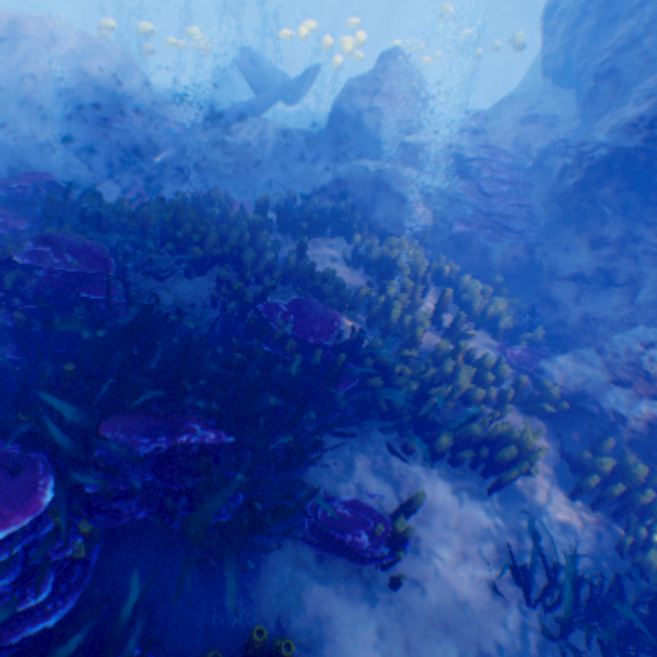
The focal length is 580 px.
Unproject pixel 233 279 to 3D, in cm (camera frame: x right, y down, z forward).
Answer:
(-147, -76, 875)

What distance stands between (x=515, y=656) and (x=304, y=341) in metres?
3.68

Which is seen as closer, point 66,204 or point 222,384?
point 222,384

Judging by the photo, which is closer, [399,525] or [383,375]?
[399,525]

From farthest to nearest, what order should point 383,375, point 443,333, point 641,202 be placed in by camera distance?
point 641,202 → point 443,333 → point 383,375

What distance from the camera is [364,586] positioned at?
564cm

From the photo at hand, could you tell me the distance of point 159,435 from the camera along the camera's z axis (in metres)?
4.82

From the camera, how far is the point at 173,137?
56.2 feet

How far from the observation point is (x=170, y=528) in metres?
5.30

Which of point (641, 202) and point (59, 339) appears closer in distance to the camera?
point (59, 339)

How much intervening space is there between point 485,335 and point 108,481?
671cm

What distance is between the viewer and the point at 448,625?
5.74m

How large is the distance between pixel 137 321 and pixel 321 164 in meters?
12.0

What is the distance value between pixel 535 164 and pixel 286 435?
10.8m

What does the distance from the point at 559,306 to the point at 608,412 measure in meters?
3.05

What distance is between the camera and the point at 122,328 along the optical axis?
563 cm

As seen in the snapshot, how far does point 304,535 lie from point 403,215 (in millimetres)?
7798

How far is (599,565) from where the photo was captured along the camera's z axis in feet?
23.4

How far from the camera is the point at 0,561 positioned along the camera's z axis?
418 cm

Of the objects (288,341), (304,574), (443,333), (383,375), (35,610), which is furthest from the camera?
(443,333)

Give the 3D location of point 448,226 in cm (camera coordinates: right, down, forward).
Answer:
(250, -220, 1256)

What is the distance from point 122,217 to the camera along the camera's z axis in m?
8.60

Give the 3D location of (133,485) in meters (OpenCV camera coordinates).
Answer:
(-1.69, 1.33, 4.94)
